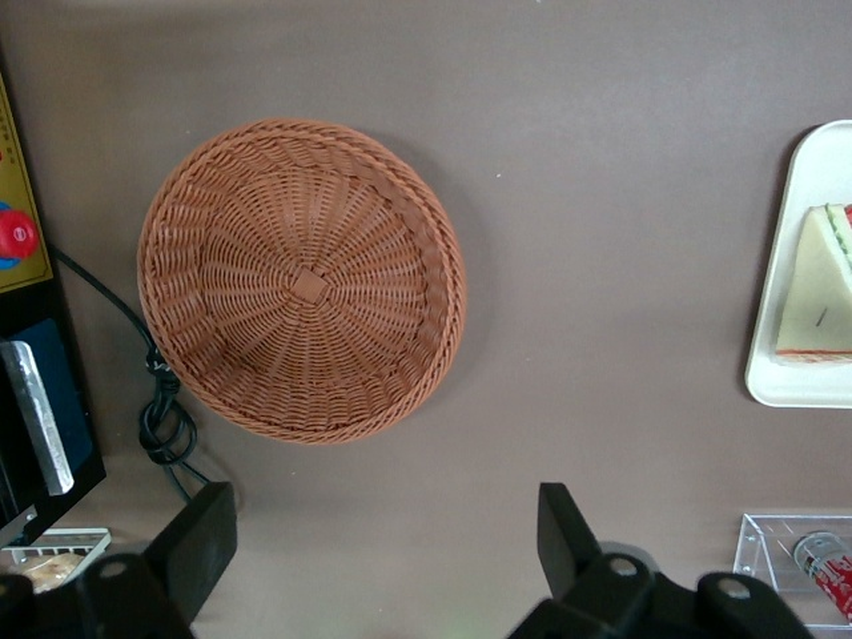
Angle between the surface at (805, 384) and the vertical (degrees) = 88
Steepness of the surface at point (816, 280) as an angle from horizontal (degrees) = 79
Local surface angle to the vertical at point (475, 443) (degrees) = 90
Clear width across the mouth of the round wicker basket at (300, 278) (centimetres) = 27.3
